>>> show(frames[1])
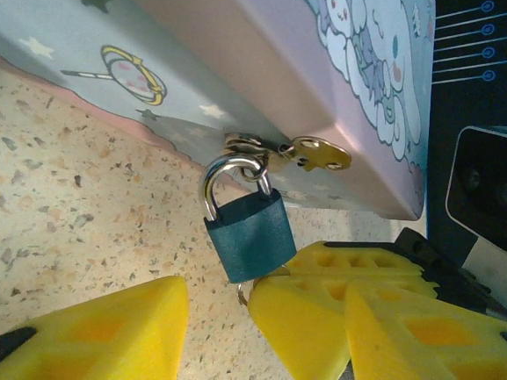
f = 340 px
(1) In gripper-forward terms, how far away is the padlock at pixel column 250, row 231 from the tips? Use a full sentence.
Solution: Projected onto the approach axis, the distance from the fingertips to the padlock at pixel column 250, row 231 comes to 16 mm.
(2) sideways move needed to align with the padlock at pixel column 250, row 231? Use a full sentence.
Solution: Laterally, the padlock at pixel column 250, row 231 lies away from the gripper tips by 5 mm left.
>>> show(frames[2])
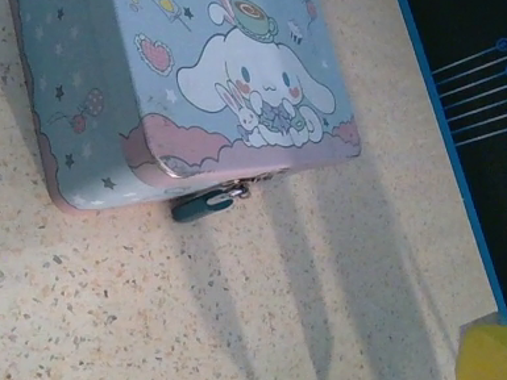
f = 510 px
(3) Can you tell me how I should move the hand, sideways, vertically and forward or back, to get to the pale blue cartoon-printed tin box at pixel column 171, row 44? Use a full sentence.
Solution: In the tool frame, the pale blue cartoon-printed tin box at pixel column 171, row 44 is offset from the fingertips by 14 mm left, 20 mm up and 142 mm forward.
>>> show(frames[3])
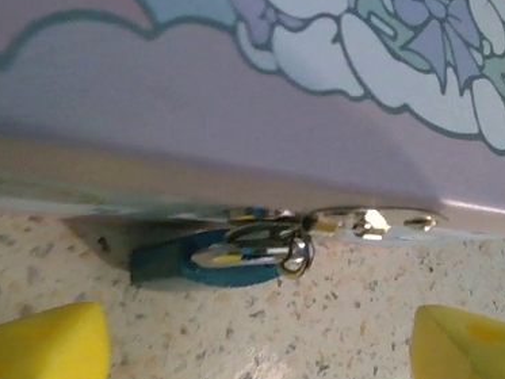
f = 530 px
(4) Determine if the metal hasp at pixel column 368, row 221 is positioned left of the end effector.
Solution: no
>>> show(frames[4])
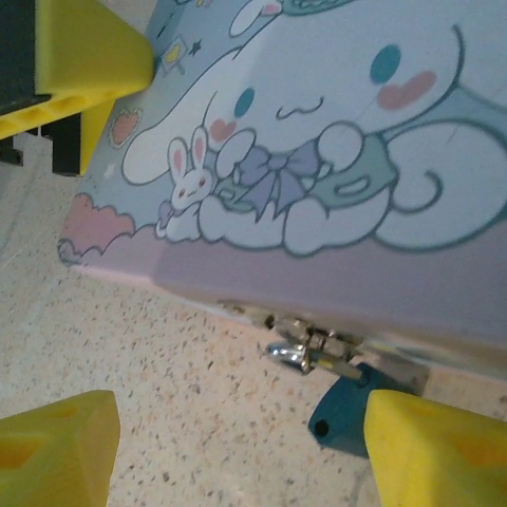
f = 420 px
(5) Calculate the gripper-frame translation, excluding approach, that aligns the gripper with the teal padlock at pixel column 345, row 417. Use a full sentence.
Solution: Lining up the fingers on the teal padlock at pixel column 345, row 417 means moving them 28 mm right and 14 mm down.
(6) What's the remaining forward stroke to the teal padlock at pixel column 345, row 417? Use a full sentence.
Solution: The teal padlock at pixel column 345, row 417 lies ahead of the gripper tips, along the gripper axis, by 11 mm.
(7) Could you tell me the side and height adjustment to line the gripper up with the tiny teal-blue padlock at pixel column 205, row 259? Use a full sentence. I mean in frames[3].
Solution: For a straight-on approach to the tiny teal-blue padlock at pixel column 205, row 259, shift the end effector 10 mm left and 8 mm up.
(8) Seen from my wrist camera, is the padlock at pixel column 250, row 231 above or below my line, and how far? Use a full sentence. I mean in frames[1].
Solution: According to the wrist camera, the padlock at pixel column 250, row 231 sits relative to the claw's center line at 9 mm up.
